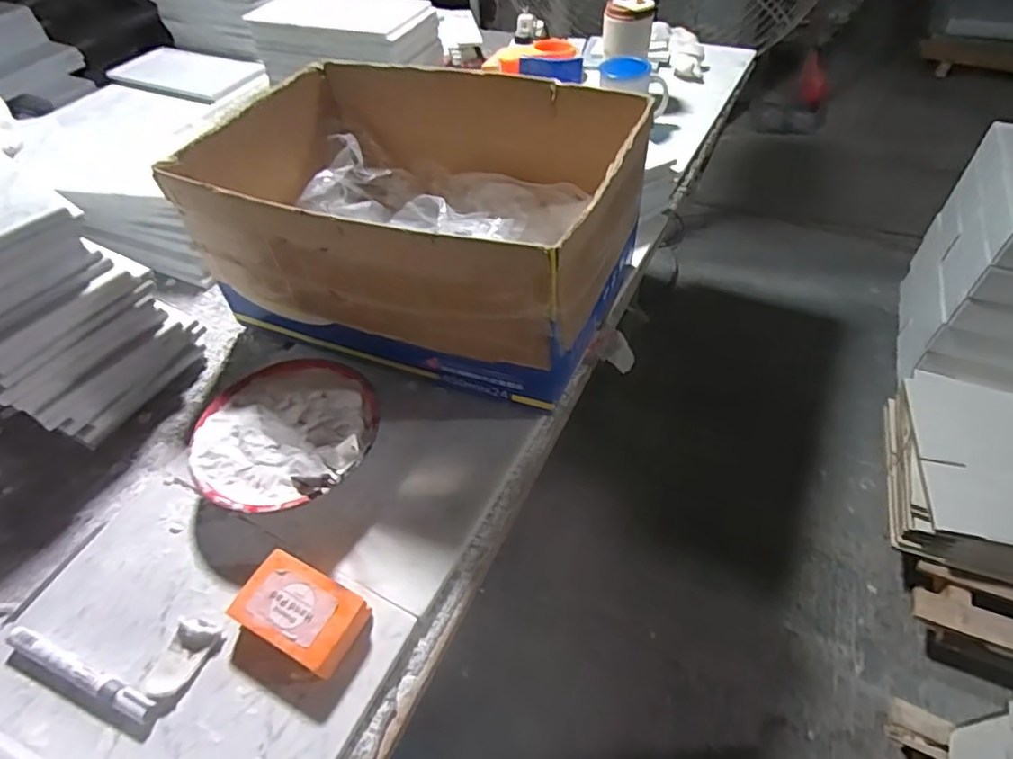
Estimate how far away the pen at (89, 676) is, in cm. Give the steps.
Edge pixels: (8, 633), (149, 714)
Actual span across the line of sight ≈ 12.3 cm
Span in pixels = √((149 - 8)² + (714 - 633)²) = 163 px
Focal length ≈ 570 px
Distance = focal length × actual span / span in pixels = 570 × 12.3 / 163 = 43.0 cm
